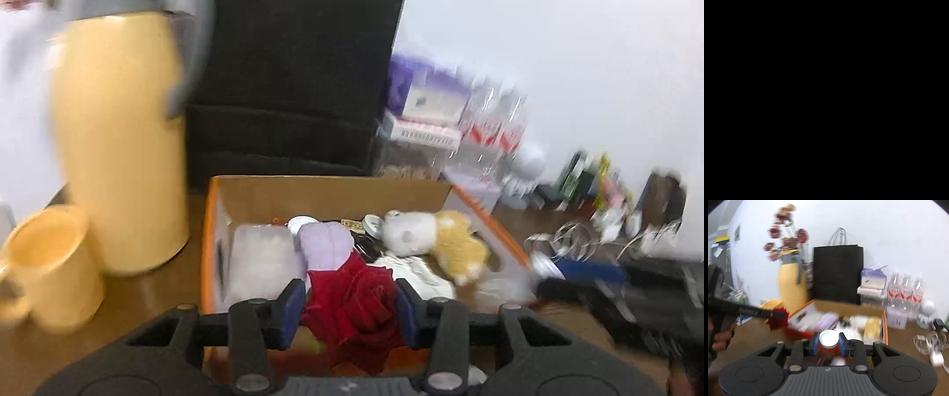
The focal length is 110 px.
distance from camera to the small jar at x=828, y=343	136 millimeters
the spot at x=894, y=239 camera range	388 millimeters
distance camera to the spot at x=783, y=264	445 millimeters
